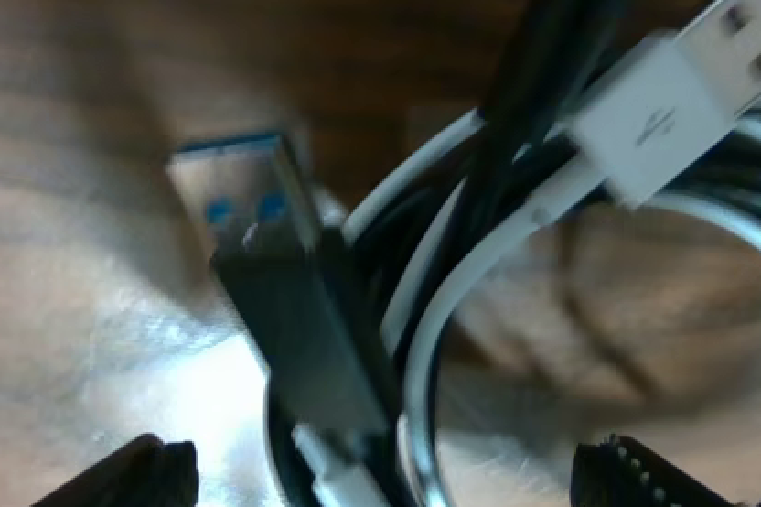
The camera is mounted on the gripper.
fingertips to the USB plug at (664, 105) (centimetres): 6.9
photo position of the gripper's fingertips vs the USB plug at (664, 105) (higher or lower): lower
